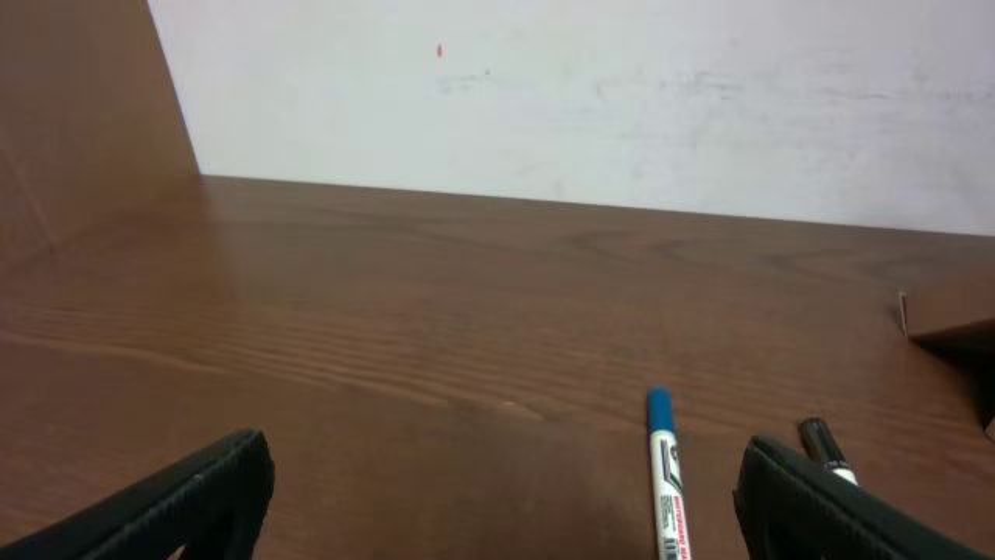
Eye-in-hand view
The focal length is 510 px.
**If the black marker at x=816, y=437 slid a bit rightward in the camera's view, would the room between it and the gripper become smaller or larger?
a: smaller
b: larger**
b

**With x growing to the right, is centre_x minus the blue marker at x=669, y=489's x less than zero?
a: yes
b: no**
a

